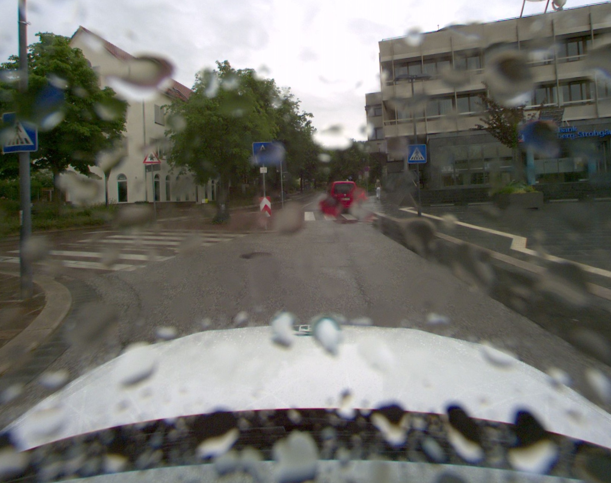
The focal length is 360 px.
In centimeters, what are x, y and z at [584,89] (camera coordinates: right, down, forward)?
(2283, -1227, 2849)

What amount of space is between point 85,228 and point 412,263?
55.4 feet

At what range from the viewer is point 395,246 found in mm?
9434

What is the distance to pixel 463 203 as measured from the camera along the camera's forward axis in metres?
20.3

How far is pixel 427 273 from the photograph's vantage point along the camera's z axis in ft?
21.6

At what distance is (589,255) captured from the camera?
7.22 m

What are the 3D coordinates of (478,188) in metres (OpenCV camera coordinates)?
(10.39, -3.20, 21.75)

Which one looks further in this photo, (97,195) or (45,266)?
(97,195)

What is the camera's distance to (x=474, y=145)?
26088 millimetres

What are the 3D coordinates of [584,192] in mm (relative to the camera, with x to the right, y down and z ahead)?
(14789, -2612, 19258)

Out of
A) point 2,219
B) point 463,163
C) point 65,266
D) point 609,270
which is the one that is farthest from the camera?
point 463,163

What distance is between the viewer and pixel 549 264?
6.71 meters

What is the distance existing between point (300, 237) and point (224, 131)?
6660 millimetres

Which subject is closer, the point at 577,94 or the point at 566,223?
the point at 566,223

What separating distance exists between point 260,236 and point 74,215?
13049 mm

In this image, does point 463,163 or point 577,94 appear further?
point 577,94

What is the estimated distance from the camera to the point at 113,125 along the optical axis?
18200 mm

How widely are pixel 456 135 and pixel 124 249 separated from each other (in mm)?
28133

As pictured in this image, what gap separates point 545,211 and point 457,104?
21.9 metres

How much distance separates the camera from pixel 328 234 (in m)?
12.2

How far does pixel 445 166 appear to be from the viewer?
2686cm

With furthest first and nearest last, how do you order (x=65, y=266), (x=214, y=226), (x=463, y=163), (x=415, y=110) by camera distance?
(x=415, y=110), (x=463, y=163), (x=214, y=226), (x=65, y=266)

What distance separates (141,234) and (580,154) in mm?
30606
